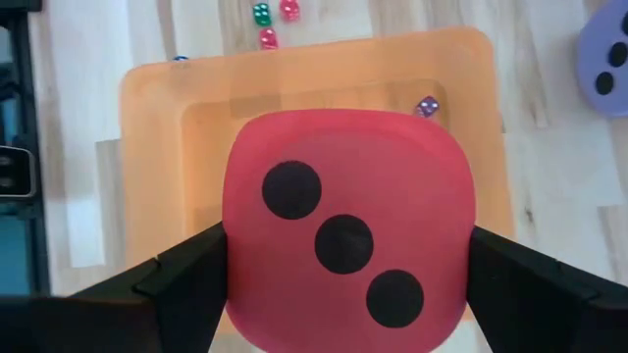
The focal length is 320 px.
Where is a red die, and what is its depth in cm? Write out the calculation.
Pixel: (348, 230)
Opposite edges: (226, 231), (470, 231)
Size in the image = 470 - 226 = 244 px
Physical size ~ 7.1 cm
Depth = focal length * physical size / size in the image = 320 * 7.1 / 244 = 9.3 cm
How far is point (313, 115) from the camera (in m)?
0.093
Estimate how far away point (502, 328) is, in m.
0.079
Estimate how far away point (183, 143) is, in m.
0.287
